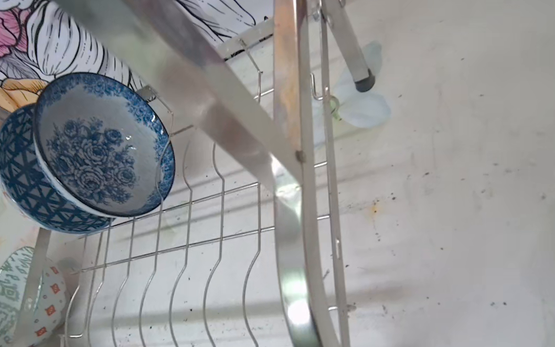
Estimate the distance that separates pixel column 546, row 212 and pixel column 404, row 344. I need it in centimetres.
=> ~11.3 centimetres
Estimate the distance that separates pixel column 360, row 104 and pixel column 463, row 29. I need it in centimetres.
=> ~8.9 centimetres
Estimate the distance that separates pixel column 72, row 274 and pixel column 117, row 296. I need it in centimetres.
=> ~10.2 centimetres
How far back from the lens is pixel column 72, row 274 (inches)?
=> ~16.3 inches
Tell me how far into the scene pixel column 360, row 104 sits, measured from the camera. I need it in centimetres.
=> ~31.6 centimetres
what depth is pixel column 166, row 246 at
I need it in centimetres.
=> ~35.5 centimetres
